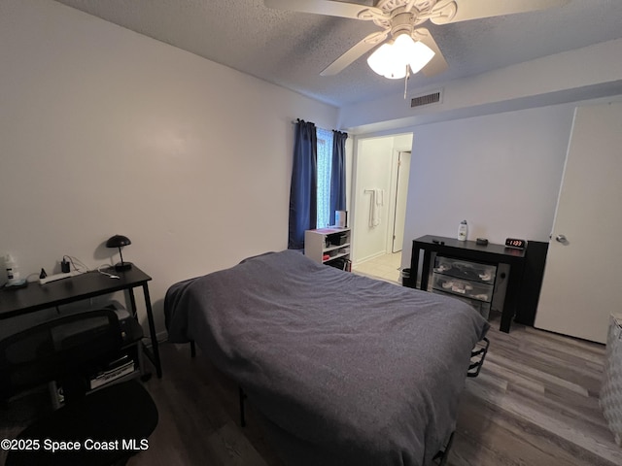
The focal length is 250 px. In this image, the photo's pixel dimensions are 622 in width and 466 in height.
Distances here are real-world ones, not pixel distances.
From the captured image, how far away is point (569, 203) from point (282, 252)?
2.68 meters

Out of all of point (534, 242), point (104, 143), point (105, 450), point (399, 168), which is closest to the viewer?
point (105, 450)

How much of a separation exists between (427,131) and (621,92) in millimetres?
1582

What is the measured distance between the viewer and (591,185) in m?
2.18

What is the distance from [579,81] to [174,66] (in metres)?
3.24

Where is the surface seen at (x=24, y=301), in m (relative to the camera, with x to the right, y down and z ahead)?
(-1.59, 0.38, 1.40)

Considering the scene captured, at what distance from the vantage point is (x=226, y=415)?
157 cm

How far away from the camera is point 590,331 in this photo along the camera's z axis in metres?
2.31

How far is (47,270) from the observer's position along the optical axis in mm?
1710

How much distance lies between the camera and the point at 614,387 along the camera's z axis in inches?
59.3

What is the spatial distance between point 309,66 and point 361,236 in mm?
2833

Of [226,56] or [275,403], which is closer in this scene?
[275,403]

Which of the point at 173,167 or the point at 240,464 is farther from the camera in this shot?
the point at 173,167

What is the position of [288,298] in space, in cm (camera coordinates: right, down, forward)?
(-18, 51, 195)

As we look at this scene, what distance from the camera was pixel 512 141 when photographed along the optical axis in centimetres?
266

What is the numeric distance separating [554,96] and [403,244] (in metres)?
2.13

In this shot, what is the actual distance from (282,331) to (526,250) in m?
2.61

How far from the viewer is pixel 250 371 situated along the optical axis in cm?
129

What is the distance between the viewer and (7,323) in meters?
1.62

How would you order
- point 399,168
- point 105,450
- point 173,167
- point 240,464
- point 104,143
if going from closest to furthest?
point 105,450, point 240,464, point 104,143, point 173,167, point 399,168

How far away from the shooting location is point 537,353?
2.18m

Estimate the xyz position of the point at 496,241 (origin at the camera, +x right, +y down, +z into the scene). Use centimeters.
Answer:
(211, 9, 286)
